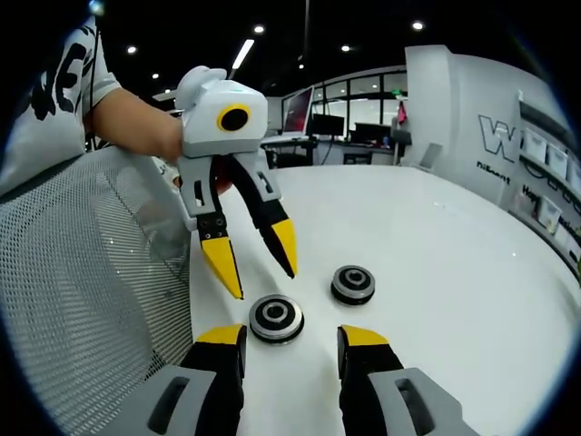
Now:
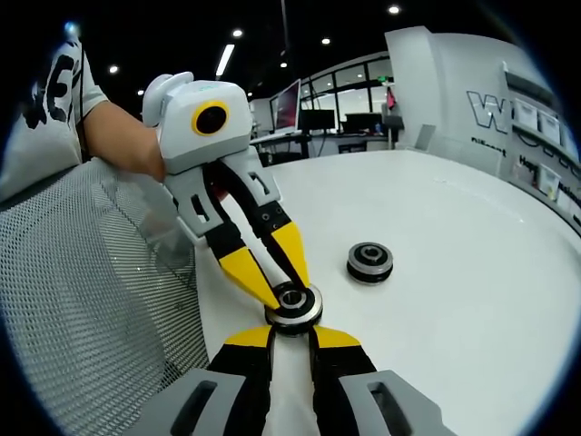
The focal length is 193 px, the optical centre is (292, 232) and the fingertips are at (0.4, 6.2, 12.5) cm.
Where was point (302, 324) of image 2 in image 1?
[282, 338]
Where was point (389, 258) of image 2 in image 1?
[372, 283]
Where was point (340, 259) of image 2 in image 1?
[326, 277]
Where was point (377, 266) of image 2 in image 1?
[359, 291]
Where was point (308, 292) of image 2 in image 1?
[289, 308]
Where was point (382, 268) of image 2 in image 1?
[364, 293]
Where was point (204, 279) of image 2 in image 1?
[197, 271]
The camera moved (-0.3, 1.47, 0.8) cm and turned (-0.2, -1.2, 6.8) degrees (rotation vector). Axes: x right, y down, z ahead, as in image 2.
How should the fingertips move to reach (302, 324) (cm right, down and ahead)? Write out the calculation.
Same point in image 1: (282, 338)
Lens distortion: too large to triangulate
Depth ≈ 11.6 cm
Right of the camera ≈ 0.7 cm
Down from the camera ≈ 6.0 cm
Offset = (right, down, depth) - fingertips = (0.7, 6.0, 11.6) - (0.4, 6.2, 12.5) = (0.3, -0.2, -0.9) cm
Between the fingers? yes
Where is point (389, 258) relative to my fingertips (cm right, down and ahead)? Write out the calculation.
Same point in image 1: (372, 283)
Lens distortion: too large to triangulate
Depth ≈ 15.2 cm
Right of the camera ≈ 8.6 cm
Down from the camera ≈ 2.3 cm
Offset = (right, down, depth) - fingertips = (8.6, 2.3, 15.2) - (0.4, 6.2, 12.5) = (8.2, -3.9, 2.7) cm
Between the fingers? no
